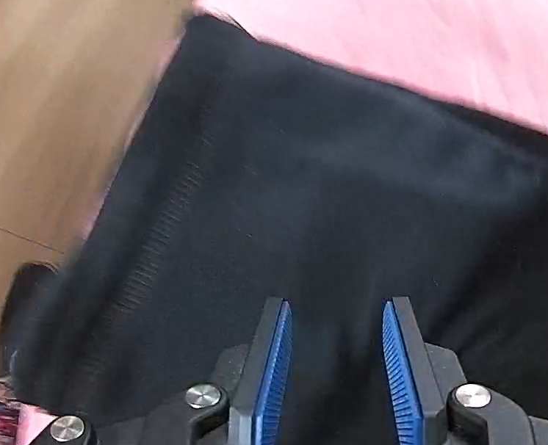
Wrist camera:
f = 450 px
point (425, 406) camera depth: 7cm
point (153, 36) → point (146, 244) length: 77cm
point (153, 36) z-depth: 81cm
